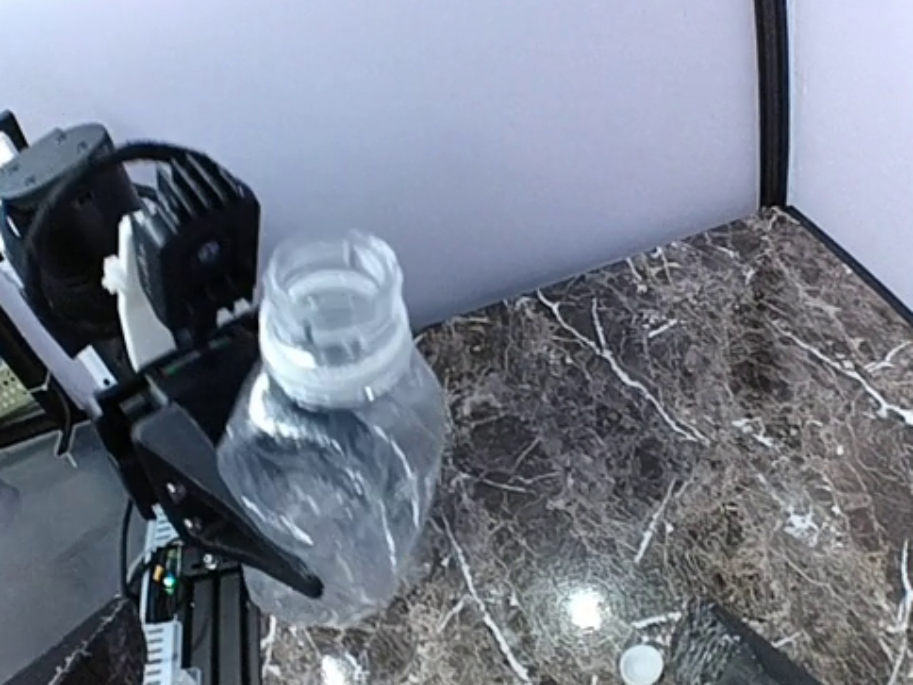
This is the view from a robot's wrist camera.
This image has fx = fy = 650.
Question: If the end effector should aim straight at the white cap at <640, 665>, what in-plane move is needed (m)? Number only. Use signs: + is right and up.
Answer: [0.167, -0.313]

Question: What is the projected distance from the fingertips to the white cap at <640, 665> along the approach direction (m)? Number only.
Answer: 0.190

